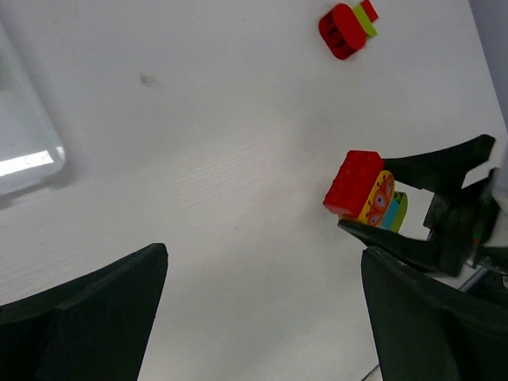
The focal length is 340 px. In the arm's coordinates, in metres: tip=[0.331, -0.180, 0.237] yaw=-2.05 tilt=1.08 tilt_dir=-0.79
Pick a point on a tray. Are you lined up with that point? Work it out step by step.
Tray: at (26, 155)
Where the gripper would land if lowered vertically: (160, 252)
Gap right in the image ≈ -0.116 m
Gap up in the image ≈ 0.082 m
Image right, in the arm's axes = (cos(yaw), sin(yaw)) = (cos(-2.05), sin(-2.05)) = (-0.461, -0.887)
Image up, in the arm's axes = (-sin(yaw), cos(yaw)) = (0.887, -0.461)
Move = gap right × image right + gap up × image up = -0.116 × (-0.461, -0.887) + 0.082 × (0.887, -0.461) = (0.126, 0.065) m
New position = tip + move = (0.331, -0.180) + (0.126, 0.065) = (0.457, -0.115) m
Distance to move = √(0.126² + 0.065²) = 0.142 m
Lined up (within 0.02 m)? 0.142 ≥ 0.02, so no
